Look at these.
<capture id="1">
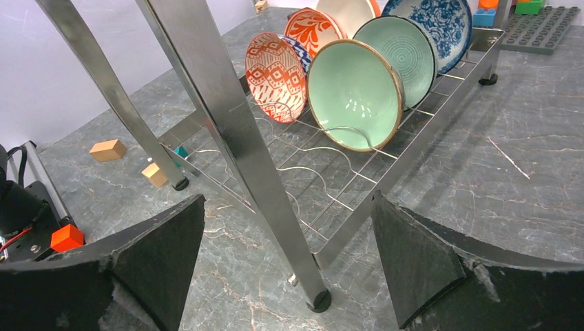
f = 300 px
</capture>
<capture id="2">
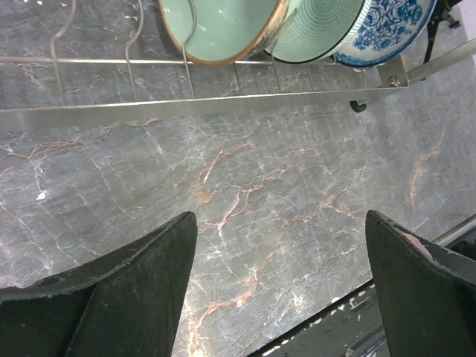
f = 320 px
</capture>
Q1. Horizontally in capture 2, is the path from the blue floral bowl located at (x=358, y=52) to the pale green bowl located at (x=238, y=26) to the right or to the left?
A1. Left.

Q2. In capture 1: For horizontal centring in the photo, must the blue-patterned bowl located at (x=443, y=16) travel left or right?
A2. Left.

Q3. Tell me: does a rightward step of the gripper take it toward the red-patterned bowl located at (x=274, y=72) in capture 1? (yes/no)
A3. No.

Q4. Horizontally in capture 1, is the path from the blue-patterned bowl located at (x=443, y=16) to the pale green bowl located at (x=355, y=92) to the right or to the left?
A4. Left.

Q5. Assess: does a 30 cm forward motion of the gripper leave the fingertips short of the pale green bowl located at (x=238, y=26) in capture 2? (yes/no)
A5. No.

